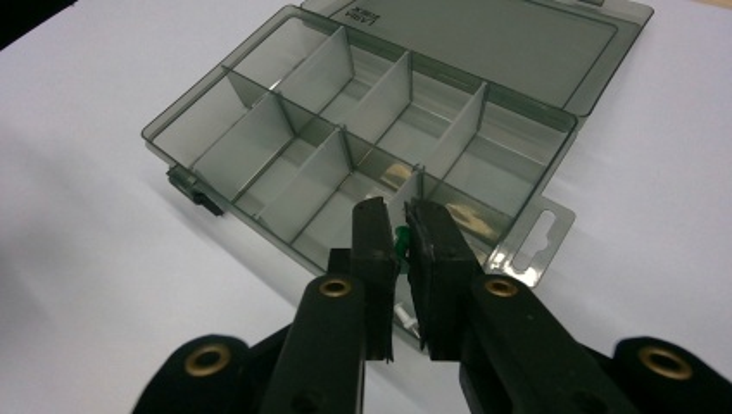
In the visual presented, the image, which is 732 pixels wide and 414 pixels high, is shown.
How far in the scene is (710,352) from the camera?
0.530 feet

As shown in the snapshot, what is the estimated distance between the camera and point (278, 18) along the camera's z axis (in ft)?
0.82

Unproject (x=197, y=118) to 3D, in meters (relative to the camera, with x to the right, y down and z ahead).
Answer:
(-0.104, -0.055, 0.231)

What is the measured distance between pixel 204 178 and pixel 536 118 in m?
0.18

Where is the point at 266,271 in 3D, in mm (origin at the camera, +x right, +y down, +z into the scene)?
(-54, 36, 206)

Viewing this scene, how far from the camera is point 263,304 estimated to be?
0.20m

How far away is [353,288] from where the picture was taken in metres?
0.07

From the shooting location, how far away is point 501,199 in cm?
20.6

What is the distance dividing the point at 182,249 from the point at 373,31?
0.666 ft

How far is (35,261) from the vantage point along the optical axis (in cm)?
22.9

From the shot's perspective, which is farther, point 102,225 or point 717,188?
point 102,225

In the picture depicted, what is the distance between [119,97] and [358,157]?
211mm

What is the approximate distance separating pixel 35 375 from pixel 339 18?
0.29m

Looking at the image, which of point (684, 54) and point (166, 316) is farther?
point (684, 54)

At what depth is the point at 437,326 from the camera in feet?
0.24

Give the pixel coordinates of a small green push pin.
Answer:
(399, 240)

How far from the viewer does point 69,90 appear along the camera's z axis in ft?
0.99

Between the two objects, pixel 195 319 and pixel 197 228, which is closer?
pixel 195 319
